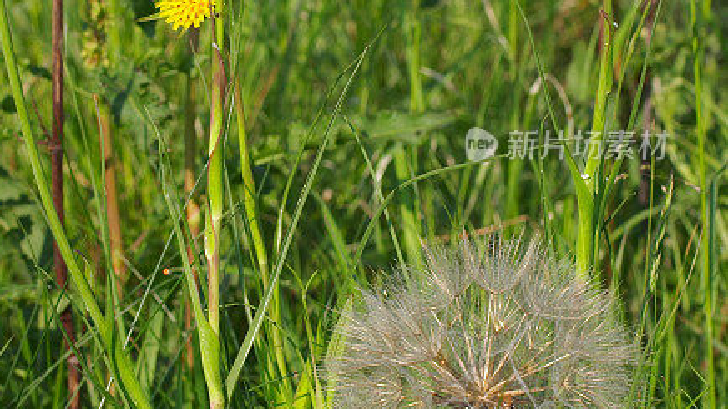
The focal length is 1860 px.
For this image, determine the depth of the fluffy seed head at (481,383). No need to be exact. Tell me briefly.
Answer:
Looks like 0.57 metres.
